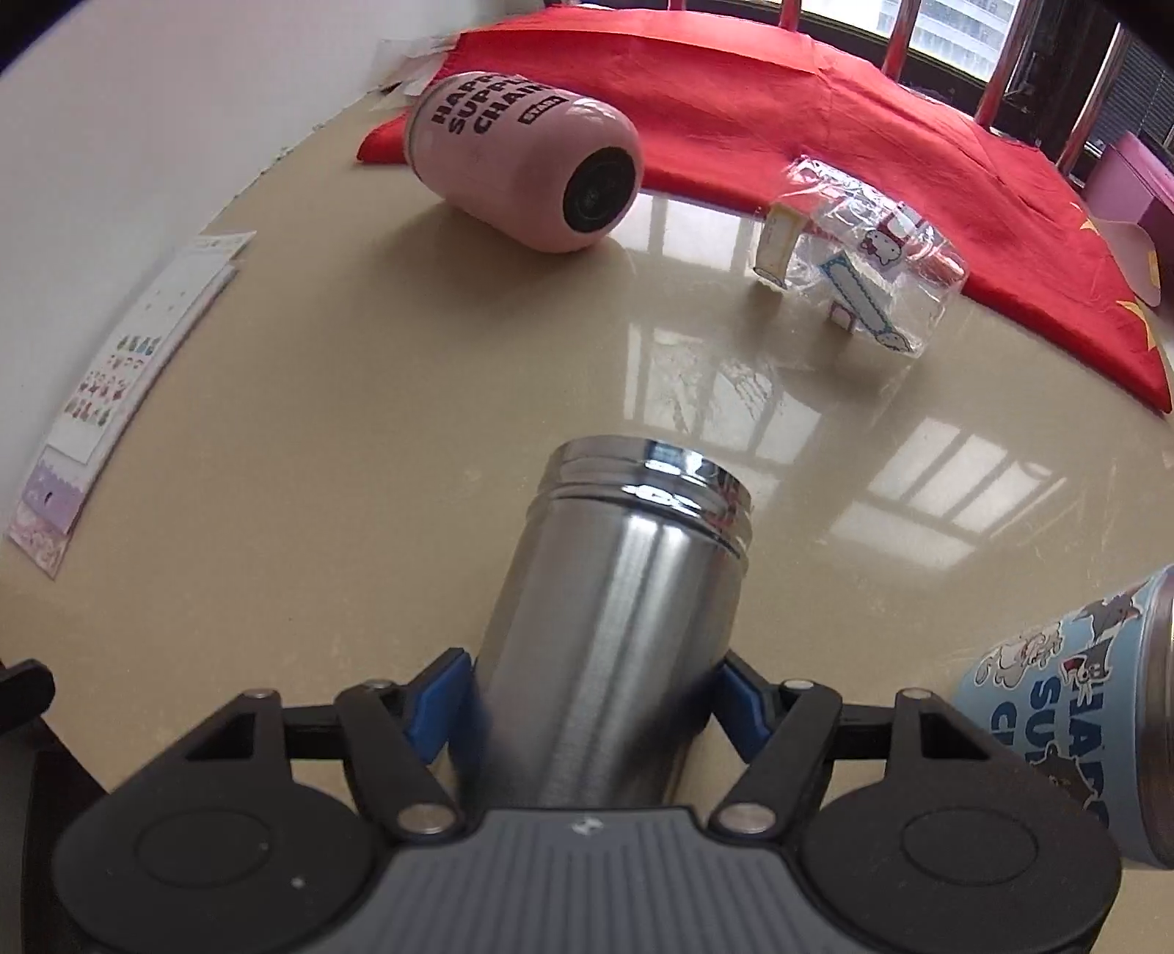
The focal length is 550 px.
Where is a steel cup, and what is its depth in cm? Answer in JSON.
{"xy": [617, 632], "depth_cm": 10.4}
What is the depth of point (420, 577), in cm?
18.6
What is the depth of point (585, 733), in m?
0.098
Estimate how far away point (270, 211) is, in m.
0.293
